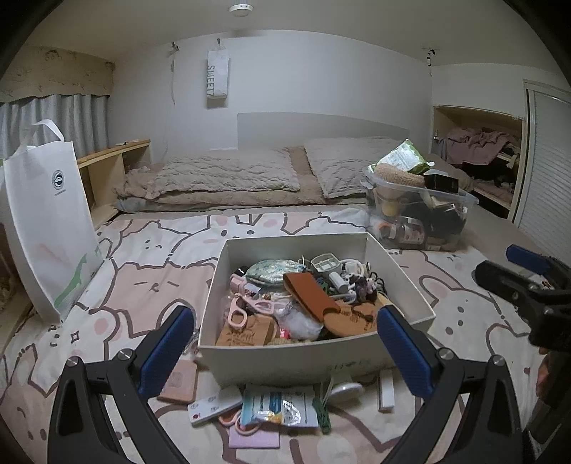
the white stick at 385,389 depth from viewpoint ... 23.7 cm
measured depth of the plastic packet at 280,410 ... 21.9 cm
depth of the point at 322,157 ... 103.2 cm
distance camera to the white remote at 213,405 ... 22.5 cm
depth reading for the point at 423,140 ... 126.9 cm
